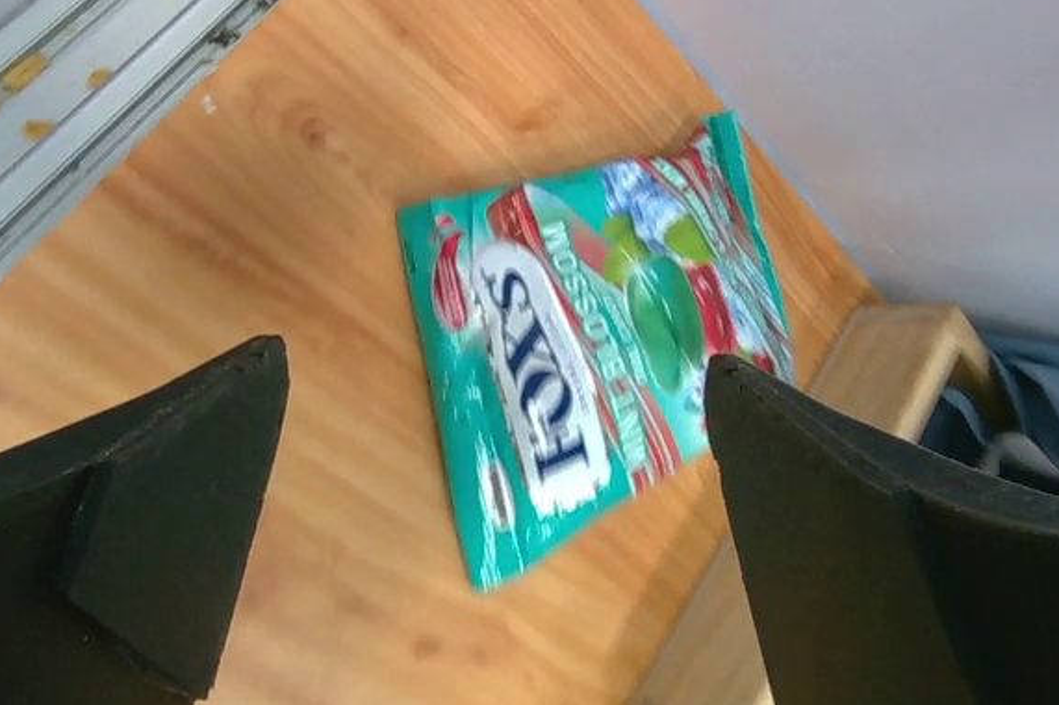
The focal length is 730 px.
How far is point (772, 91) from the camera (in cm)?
32.6
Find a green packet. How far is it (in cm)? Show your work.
Position in the image: (579, 295)
Edge pixels: (557, 176), (640, 492)
Apparent span = sqrt((640 - 557)^2 + (492 - 176)^2) = 327 px
Real span ≈ 12.4 cm
Distance from the camera = focal length * real span / apparent span = 730 * 12.4 / 327 = 27.7 cm
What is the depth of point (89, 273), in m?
0.211
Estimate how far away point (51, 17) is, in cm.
22.3
